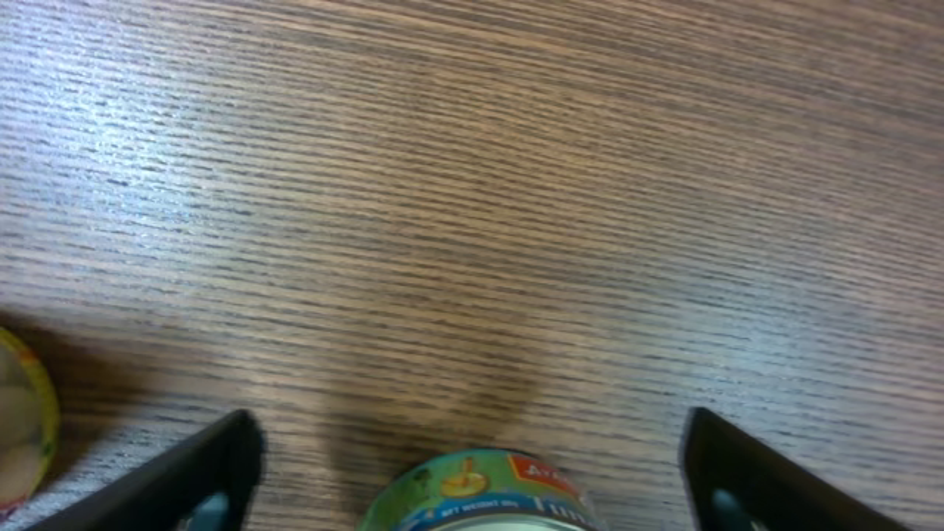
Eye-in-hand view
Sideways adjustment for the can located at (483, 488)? From here, 3 millimetres to the right.
